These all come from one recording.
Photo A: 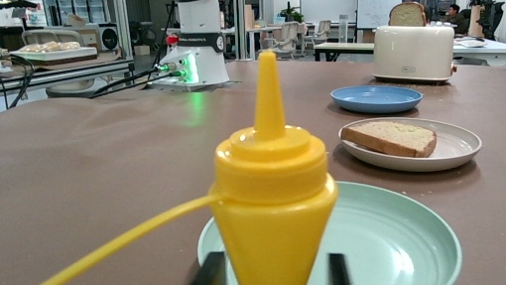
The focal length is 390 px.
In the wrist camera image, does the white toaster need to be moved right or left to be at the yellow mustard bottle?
Left
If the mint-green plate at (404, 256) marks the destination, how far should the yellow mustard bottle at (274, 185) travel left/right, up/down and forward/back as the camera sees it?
Right: 8.9 centimetres, then down: 8.4 centimetres, then forward: 19.8 centimetres
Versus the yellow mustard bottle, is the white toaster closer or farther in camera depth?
Farther
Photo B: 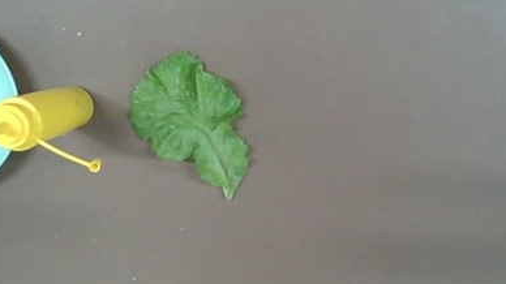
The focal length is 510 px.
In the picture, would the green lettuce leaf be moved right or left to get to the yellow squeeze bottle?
Left
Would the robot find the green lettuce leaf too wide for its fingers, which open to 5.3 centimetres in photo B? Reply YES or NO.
YES
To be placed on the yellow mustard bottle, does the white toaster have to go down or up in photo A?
Down
